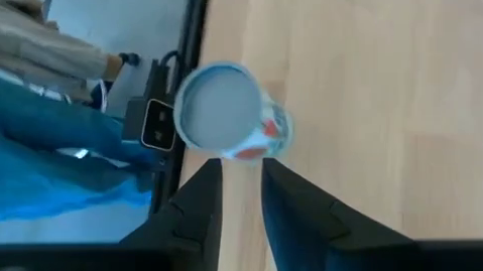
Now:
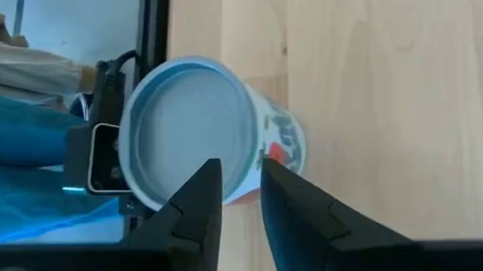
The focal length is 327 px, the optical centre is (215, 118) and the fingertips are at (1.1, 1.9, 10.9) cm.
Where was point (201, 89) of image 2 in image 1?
[231, 83]
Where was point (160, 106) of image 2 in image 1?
[200, 94]
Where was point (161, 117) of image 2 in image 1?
[201, 102]
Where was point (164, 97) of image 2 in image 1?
[204, 88]
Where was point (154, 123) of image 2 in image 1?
[195, 106]
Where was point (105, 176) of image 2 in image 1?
[151, 136]
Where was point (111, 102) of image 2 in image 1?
[159, 86]
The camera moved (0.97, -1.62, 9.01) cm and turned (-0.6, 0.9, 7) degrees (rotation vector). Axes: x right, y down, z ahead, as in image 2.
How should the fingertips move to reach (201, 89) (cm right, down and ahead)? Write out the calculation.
Match in image 1: (231, 83)
Lens distortion: small, but the shift is too small to rely on once the turn is undone
Depth: about 14.2 cm
Right of the camera = (x - centre x) * depth / focal length = (201 - 215) * 14.2 / 327 = -0.6 cm
Down from the camera = (y - centre y) * depth / focal length = (89 - 118) * 14.2 / 327 = -1.3 cm
From the fingertips = (right, down, depth) - fingertips = (-0.6, -1.3, 14.2) - (1.1, 1.9, 10.9) = (-1.7, -3.2, 3.3) cm
Between the fingers? no
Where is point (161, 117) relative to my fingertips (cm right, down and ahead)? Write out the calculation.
Match in image 1: (201, 102)
Lens distortion: small
Without the rotation = (201, 102) rotated by (0.6, -0.9, -7) degrees = (194, 101)
Parallax in x = 194 - 161 = 33 px
Pixels from centre = 194 - 215 = -21 px
Depth = (focal length * move right - pixels from centre * move ahead) / parallax = (327 * 0.97 - (-21) * 9.01) / 33 = (317.19 - (-189.21)) / 33 = 506.4 / 33 = 15.3 cm
Right of the camera = (x - centre x) * depth / focal length = (161 - 215) * 15.3 / 327 = -2.5 cm
Down from the camera = (y - centre y) * depth / focal length = (117 - 118) * 15.3 / 327 = 0.0 cm
From the fingertips = (right, down, depth) - fingertips = (-2.5, 0.0, 15.3) - (1.1, 1.9, 10.9) = (-3.6, -1.9, 4.4) cm
Between the fingers? no
